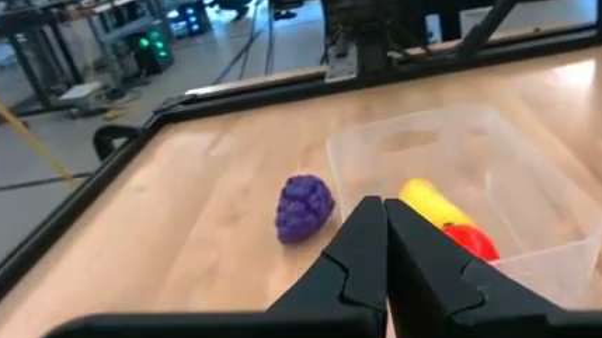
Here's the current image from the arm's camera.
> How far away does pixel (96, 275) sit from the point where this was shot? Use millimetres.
Approx. 428 mm.
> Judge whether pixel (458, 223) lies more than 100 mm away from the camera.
Yes.
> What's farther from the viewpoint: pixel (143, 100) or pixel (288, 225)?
Pixel (143, 100).
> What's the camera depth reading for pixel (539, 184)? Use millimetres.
Approx. 350 mm.
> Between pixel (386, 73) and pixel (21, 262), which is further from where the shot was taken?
Pixel (386, 73).
